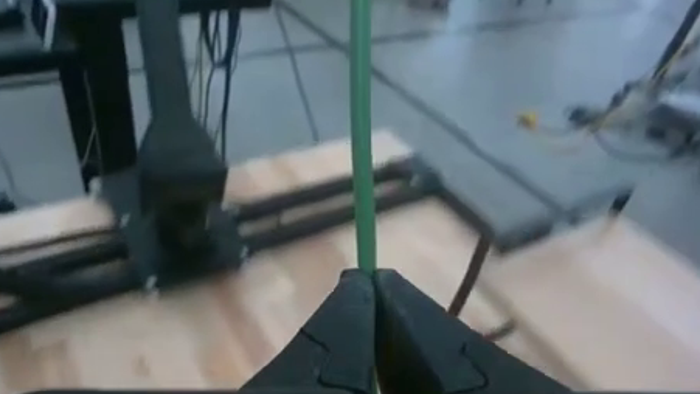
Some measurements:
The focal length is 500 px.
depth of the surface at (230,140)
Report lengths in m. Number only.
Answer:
2.299
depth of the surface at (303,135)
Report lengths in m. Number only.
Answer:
2.426
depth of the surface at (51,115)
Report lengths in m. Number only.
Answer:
2.272
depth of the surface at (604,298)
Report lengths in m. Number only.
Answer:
0.430
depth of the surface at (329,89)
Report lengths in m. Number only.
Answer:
2.831
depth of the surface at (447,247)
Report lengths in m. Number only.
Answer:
0.670
